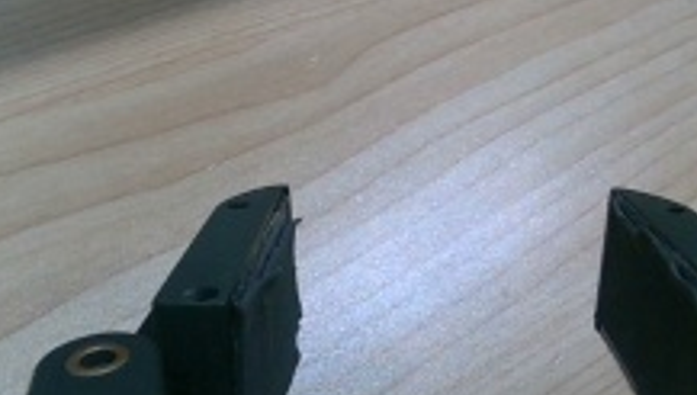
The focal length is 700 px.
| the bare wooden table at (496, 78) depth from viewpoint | 6.9in |
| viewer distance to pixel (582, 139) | 6.7in |
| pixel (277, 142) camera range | 6.1in |
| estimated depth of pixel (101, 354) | 3.0in |
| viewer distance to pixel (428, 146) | 6.3in |
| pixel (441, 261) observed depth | 5.7in |
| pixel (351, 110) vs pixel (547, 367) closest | pixel (547, 367) |
